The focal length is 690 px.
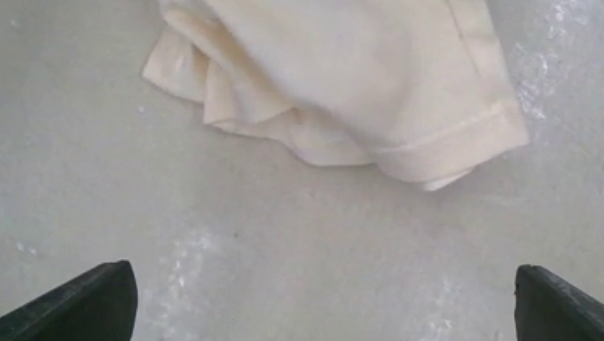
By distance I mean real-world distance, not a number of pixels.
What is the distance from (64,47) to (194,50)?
5.1cm

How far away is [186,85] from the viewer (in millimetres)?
274

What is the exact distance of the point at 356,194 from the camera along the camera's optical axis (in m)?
0.285

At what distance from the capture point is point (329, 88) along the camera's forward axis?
0.223 metres

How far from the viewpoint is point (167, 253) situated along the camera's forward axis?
0.943ft

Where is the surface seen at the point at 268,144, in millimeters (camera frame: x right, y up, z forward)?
(-13, 10, 283)

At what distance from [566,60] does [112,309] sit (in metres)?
0.217

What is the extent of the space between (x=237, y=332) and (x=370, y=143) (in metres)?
0.110

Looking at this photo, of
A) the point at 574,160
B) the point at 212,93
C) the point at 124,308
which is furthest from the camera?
the point at 574,160

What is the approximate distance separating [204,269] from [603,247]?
171mm

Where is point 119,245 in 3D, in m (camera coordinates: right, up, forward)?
(-0.073, -0.030, 0.287)

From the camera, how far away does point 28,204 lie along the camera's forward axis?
28.4cm

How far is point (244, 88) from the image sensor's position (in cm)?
25.4

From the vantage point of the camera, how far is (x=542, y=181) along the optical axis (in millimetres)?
286

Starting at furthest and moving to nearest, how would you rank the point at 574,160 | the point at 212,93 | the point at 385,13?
1. the point at 574,160
2. the point at 212,93
3. the point at 385,13

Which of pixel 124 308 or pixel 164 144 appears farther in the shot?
pixel 164 144

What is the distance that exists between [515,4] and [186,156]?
0.483 feet

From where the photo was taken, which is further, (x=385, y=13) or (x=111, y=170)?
(x=111, y=170)

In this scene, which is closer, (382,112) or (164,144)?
(382,112)

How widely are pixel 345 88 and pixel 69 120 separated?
0.120m

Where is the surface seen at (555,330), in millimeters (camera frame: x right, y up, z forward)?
(43, -27, 116)

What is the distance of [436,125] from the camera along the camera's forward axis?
227 millimetres

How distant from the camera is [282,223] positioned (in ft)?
0.940
